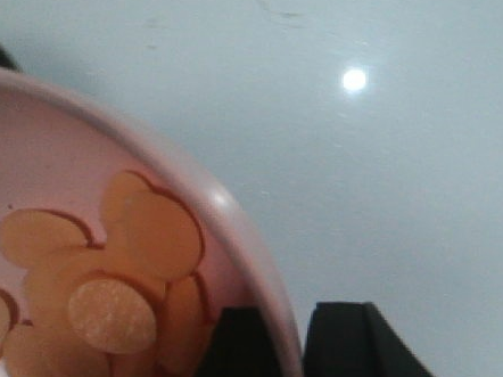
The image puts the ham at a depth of 14.0 cm.
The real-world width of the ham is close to 2.1 cm.
